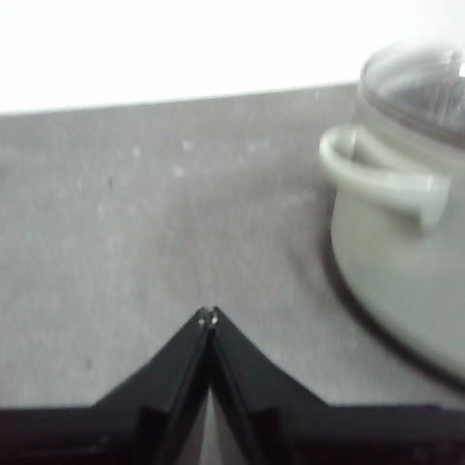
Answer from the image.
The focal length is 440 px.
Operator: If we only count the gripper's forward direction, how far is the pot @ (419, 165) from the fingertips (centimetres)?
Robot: 9.0 centimetres
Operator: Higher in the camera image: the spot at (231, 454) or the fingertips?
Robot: the fingertips
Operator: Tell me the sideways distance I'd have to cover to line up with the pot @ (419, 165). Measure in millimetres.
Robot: 99 millimetres right
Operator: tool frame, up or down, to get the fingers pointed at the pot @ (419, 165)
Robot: up
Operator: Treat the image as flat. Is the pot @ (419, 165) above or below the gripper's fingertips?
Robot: above
